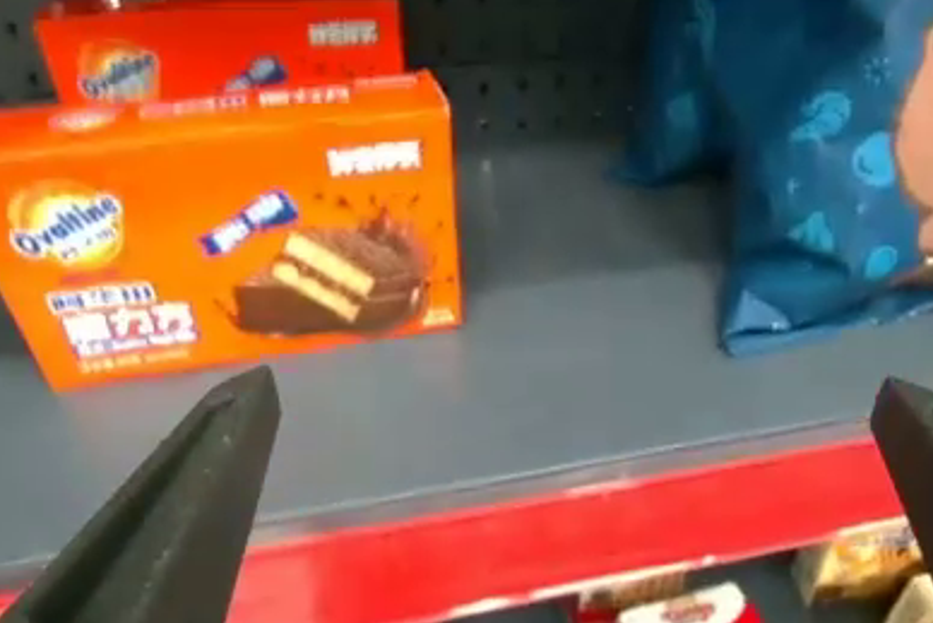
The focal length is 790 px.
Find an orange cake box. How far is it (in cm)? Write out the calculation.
Pixel: (210, 229)
Endpoints: (189, 100), (212, 364)
Apparent size = sqrt((212 - 189)^2 + (364 - 100)^2) = 265 px
True size ≈ 11.0 cm
Distance = focal length * true size / apparent size = 790 * 11.0 / 265 = 32.8 cm
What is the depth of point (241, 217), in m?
0.309
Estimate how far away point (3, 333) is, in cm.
36.5
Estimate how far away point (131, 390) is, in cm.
33.7
